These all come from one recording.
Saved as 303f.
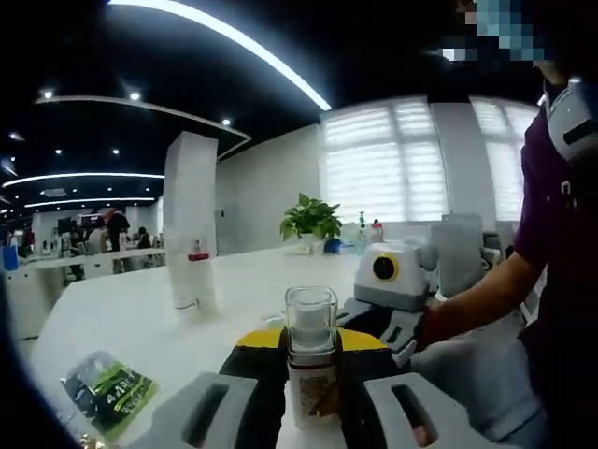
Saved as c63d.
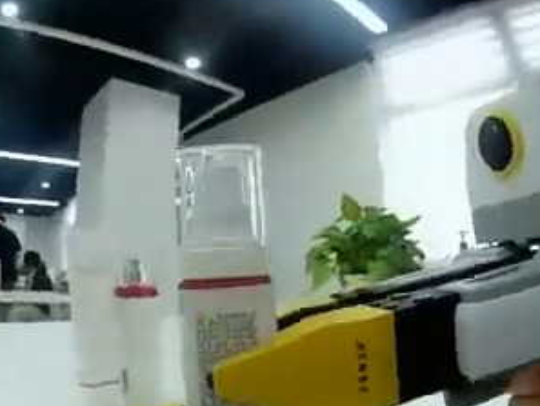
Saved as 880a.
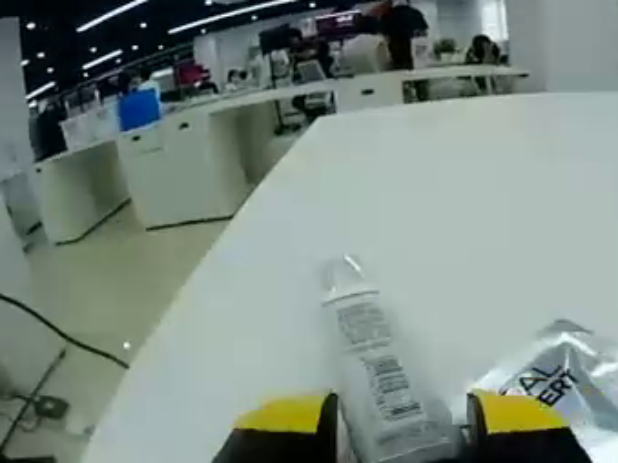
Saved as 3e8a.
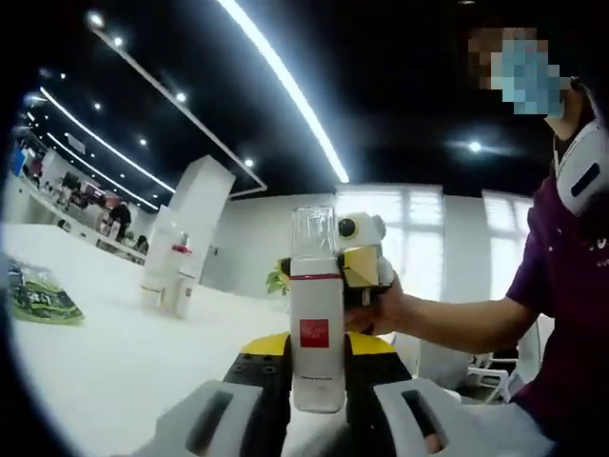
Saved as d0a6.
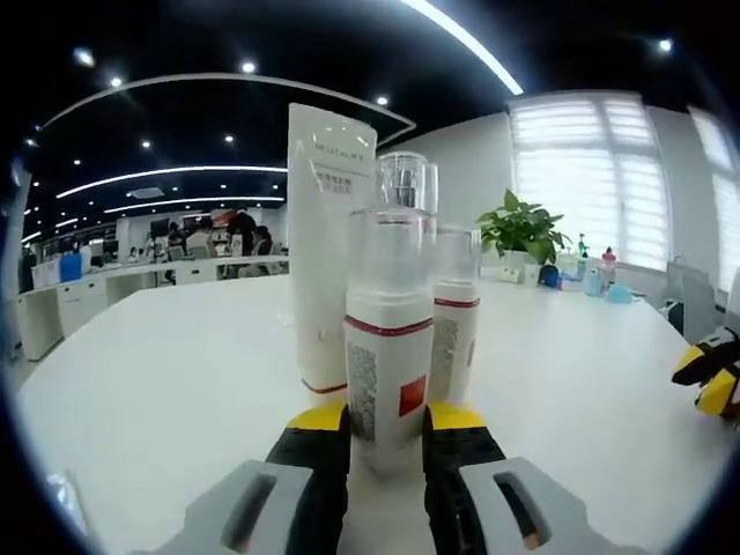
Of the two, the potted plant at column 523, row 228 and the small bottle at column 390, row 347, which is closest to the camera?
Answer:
the small bottle
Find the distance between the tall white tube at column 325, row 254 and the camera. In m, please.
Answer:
~0.11m
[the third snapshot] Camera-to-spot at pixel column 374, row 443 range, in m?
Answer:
~0.09m
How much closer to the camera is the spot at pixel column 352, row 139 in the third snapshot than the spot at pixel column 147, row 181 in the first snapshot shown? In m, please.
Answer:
3.09m
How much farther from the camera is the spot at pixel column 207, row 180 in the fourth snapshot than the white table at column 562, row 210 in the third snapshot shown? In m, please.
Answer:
2.36m
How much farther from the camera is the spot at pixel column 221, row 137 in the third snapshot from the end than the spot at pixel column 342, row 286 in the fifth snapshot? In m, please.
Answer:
2.28m
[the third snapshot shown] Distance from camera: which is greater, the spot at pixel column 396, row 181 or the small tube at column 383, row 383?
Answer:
the spot at pixel column 396, row 181
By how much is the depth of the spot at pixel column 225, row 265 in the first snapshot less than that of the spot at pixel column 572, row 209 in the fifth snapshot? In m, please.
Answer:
0.65m
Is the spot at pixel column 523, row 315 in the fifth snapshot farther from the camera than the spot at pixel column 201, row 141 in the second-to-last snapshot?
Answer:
nope
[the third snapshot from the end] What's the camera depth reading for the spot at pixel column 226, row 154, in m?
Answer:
~2.45m
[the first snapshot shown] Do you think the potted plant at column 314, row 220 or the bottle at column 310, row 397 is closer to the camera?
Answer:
the bottle
